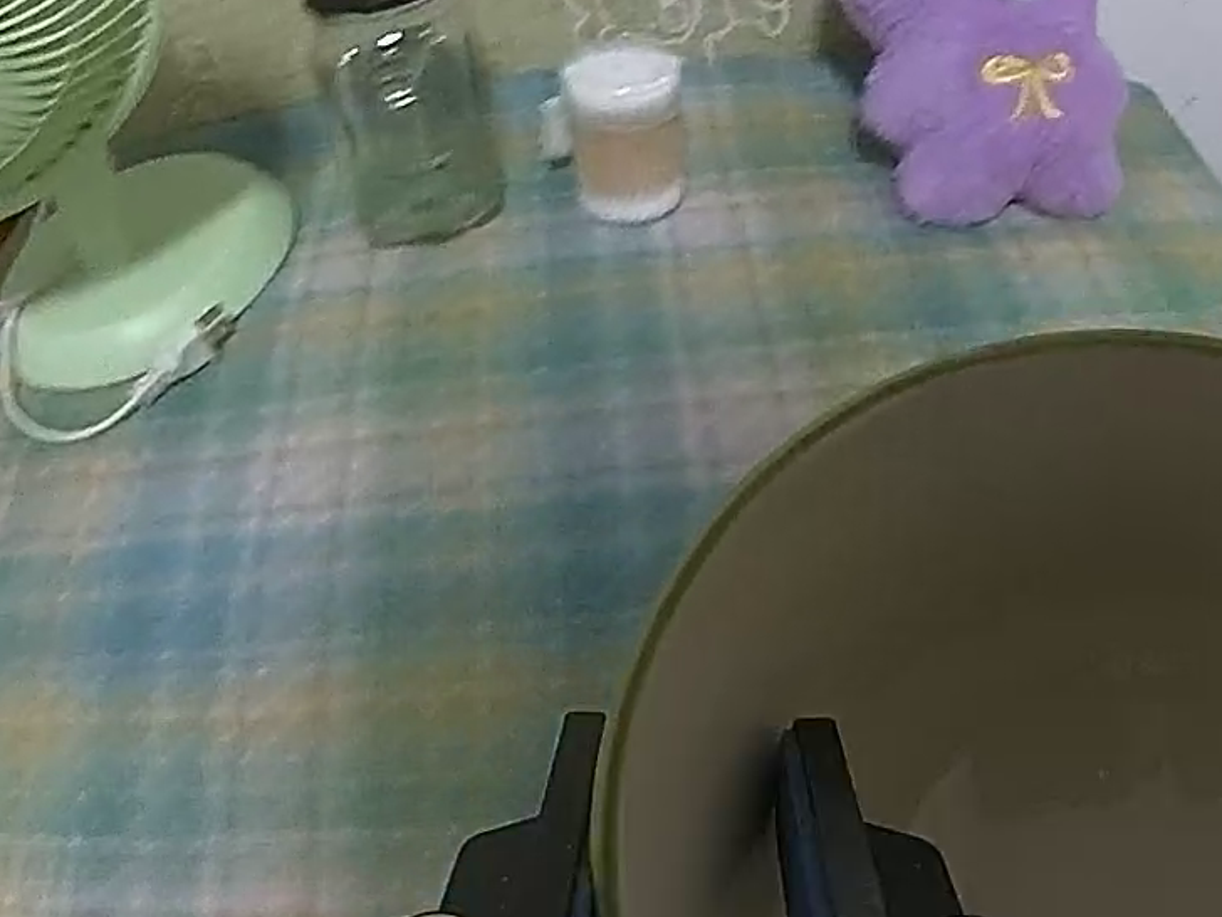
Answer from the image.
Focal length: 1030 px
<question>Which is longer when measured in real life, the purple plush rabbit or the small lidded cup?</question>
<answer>purple plush rabbit</answer>
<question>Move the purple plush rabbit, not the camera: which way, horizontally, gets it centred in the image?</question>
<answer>left</answer>
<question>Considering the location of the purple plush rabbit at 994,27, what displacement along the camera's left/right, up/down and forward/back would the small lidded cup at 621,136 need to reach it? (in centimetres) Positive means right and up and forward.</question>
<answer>(17.2, 5.4, -1.7)</answer>
